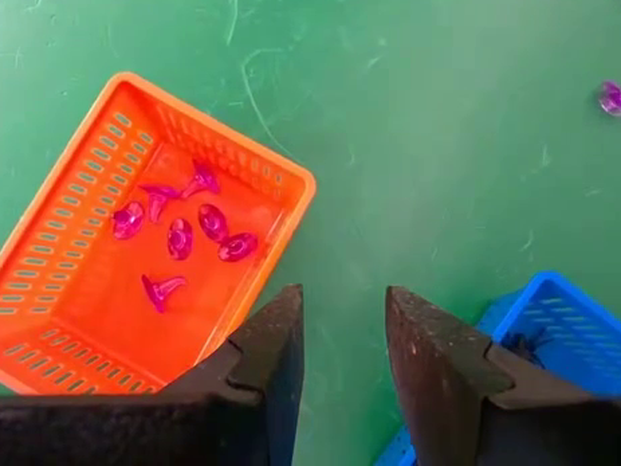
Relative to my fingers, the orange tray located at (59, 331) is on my left.
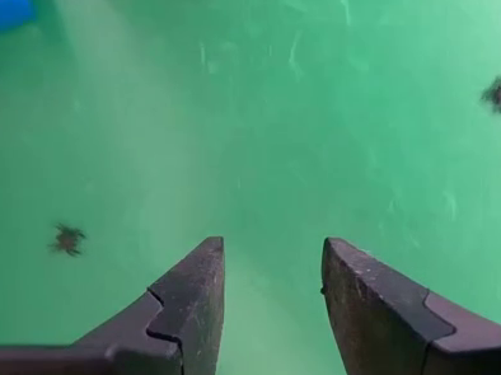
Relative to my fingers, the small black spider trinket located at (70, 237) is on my left.
